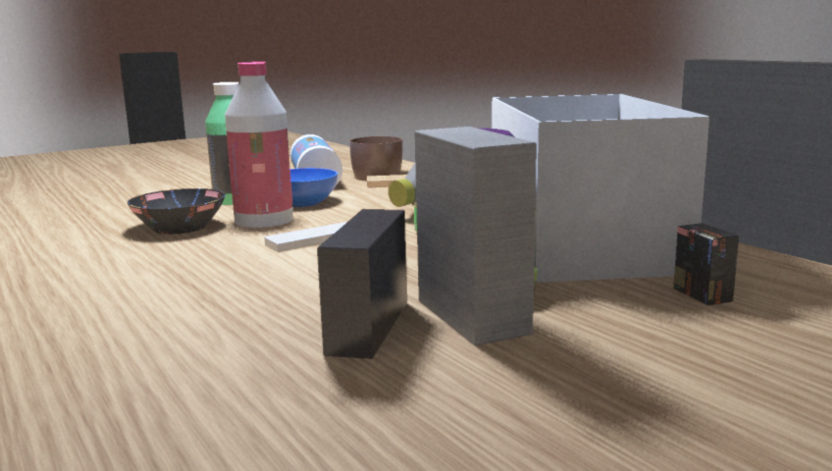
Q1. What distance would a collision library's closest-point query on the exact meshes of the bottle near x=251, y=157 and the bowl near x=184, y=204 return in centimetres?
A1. 0.7 centimetres

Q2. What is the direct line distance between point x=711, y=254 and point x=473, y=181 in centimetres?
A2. 20.8 centimetres

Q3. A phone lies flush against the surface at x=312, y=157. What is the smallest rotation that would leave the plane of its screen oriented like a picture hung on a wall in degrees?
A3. 0 deg

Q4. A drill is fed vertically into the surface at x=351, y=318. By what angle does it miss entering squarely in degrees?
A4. 90 deg

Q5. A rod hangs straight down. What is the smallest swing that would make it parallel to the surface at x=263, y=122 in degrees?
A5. 0 deg

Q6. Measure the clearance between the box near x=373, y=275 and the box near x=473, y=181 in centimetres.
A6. 0.9 centimetres

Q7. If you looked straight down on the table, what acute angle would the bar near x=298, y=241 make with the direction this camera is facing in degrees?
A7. 56 deg

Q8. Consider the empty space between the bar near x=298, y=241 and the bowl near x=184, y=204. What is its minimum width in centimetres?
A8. 8.6 centimetres

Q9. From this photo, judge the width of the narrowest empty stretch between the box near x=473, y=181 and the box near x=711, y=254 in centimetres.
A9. 14.9 centimetres

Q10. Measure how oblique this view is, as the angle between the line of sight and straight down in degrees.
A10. 75 deg

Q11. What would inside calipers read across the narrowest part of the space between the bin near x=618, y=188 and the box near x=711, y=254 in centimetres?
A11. 2.7 centimetres

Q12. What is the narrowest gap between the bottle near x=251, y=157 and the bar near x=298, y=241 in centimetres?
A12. 6.5 centimetres

